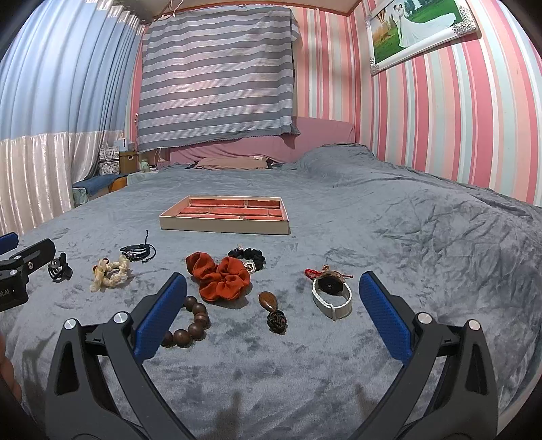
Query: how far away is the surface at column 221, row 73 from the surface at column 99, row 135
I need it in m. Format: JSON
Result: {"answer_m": 1.49}
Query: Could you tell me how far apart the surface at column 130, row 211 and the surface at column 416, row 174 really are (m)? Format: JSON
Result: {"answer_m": 1.46}
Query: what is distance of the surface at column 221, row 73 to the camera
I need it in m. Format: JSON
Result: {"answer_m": 1.78}
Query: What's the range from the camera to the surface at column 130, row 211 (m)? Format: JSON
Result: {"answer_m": 0.63}
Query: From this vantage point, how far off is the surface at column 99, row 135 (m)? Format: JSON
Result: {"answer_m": 1.57}
